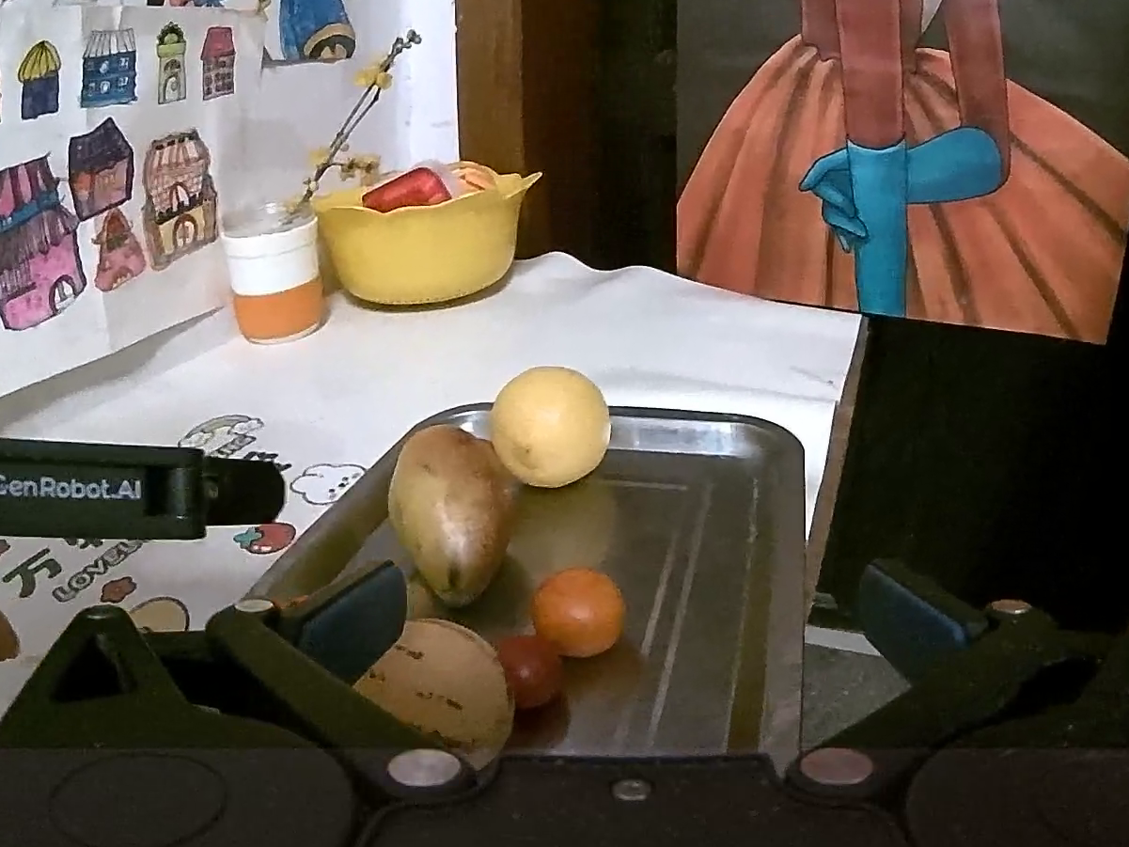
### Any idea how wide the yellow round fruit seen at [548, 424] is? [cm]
Around 5.4 centimetres.

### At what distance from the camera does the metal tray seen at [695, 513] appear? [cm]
Around 31.1 centimetres.

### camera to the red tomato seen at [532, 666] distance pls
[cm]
Around 20.3 centimetres.

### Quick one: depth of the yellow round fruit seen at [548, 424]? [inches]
Around 12.1 inches.

